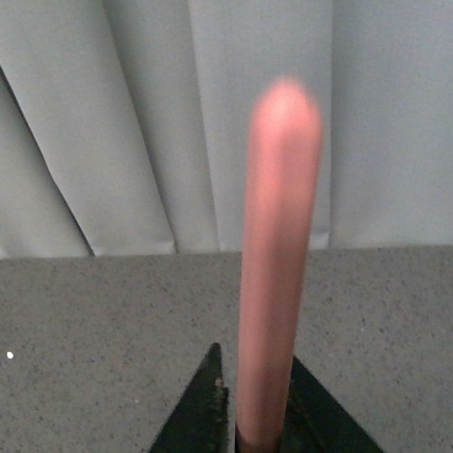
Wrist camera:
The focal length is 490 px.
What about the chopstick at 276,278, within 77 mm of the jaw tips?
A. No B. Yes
B. Yes
